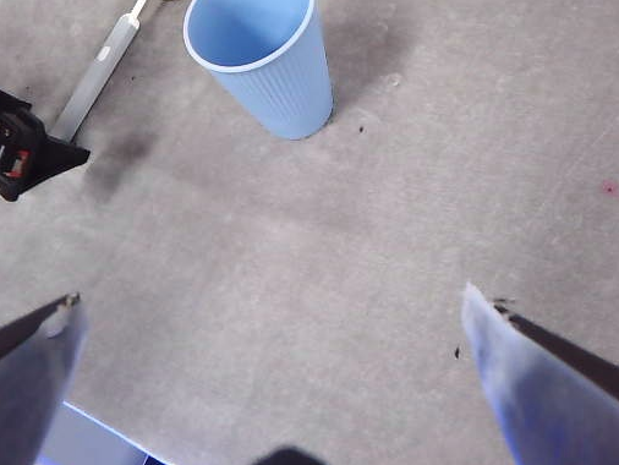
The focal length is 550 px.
The gripper, to aim squarely at the blue ribbed cup @ [252, 28], must move in the image up.
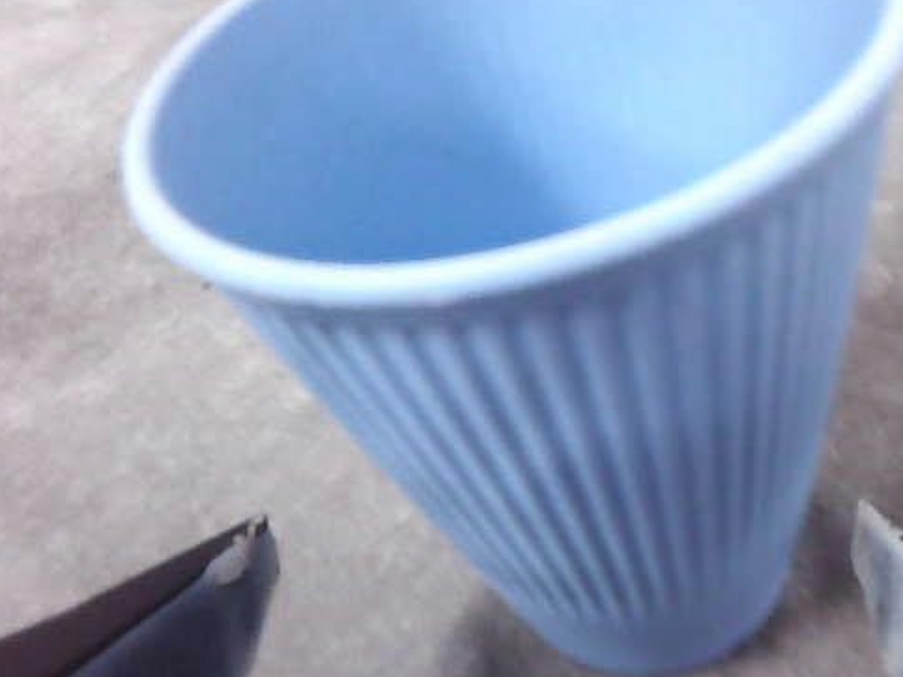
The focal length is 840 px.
The gripper, to aim squarely at the blue ribbed cup @ [531, 193], must move in the image up.
